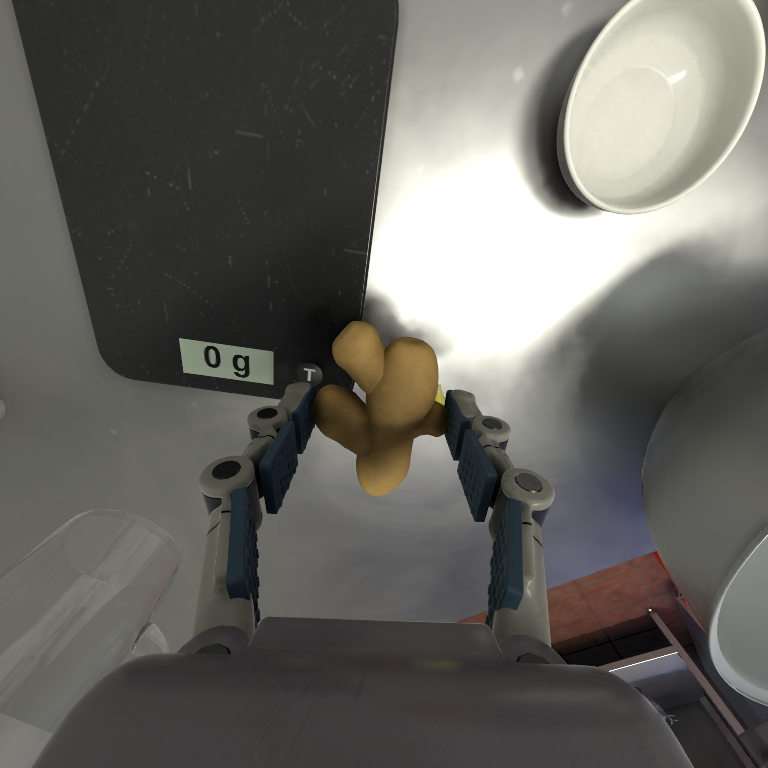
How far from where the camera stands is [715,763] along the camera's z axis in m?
1.497

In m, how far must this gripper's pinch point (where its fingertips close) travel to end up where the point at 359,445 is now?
0.015

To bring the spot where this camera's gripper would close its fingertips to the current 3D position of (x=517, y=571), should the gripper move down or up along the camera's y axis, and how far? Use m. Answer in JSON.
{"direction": "down", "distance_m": 0.025}

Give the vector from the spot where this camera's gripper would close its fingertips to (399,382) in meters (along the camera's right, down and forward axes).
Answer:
(0.008, -0.018, -0.016)

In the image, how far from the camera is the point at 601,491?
265 mm

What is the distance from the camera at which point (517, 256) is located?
18.8cm

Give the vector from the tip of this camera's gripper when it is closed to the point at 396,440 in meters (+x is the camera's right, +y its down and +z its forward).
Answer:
(0.008, 0.008, -0.002)

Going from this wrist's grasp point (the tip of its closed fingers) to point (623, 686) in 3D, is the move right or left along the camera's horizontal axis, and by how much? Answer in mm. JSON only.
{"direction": "right", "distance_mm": 34}

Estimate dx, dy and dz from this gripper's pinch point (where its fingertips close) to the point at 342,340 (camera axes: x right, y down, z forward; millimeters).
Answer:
(-15, -36, -15)

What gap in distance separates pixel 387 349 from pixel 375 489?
0.243 feet

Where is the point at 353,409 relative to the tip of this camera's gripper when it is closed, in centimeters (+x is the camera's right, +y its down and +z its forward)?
(-1.2, -0.6, -0.2)

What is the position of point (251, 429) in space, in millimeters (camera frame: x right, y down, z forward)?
(-51, 18, 115)

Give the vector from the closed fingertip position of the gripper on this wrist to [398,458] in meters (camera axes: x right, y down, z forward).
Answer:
(0.009, 0.018, 0.004)

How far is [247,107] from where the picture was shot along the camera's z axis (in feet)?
0.475

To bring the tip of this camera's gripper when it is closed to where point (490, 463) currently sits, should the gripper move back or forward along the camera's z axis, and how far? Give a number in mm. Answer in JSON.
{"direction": "back", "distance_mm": 39}

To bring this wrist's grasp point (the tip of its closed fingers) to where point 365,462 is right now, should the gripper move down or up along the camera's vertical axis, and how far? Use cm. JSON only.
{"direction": "down", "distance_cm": 2.2}

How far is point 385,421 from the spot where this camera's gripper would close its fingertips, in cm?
0.7

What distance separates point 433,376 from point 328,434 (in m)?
0.057

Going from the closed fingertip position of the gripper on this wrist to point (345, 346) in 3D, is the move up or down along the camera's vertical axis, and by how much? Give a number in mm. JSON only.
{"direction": "up", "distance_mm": 33}

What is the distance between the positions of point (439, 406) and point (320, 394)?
5.5 cm
